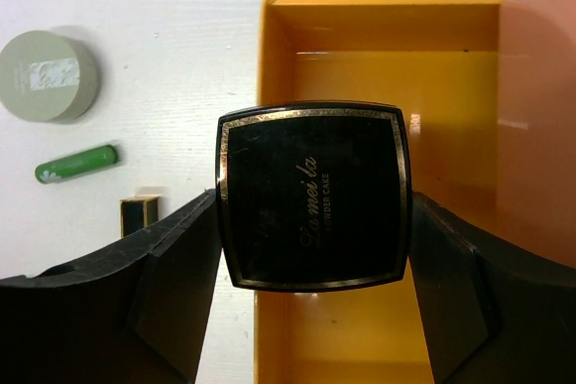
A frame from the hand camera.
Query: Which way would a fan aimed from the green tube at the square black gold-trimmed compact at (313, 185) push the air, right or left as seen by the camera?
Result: Right.
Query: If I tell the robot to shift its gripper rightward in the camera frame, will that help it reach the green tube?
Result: No.
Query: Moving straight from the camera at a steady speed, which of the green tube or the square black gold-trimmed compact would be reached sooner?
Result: The square black gold-trimmed compact.
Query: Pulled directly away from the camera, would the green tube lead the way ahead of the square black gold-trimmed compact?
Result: Yes.
